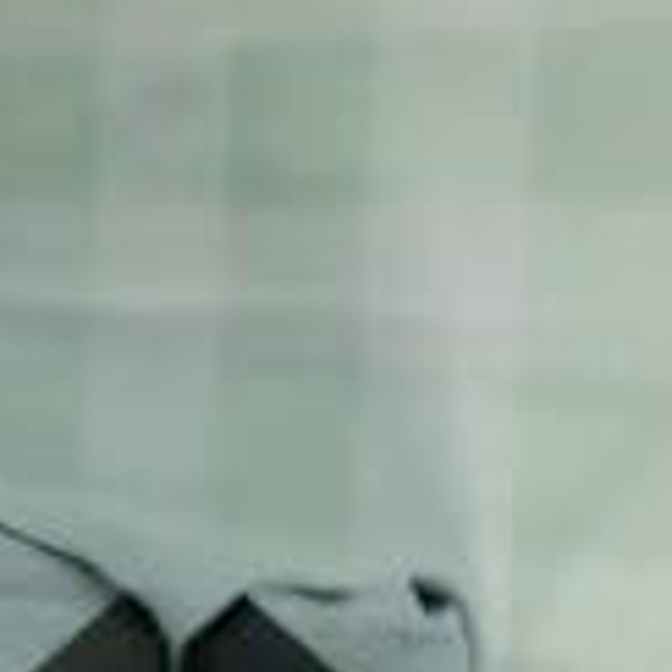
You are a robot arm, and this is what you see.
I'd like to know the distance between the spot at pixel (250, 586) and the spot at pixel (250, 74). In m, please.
0.139 metres
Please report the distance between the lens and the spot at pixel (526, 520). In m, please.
0.317 metres
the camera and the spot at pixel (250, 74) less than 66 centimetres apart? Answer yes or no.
Yes
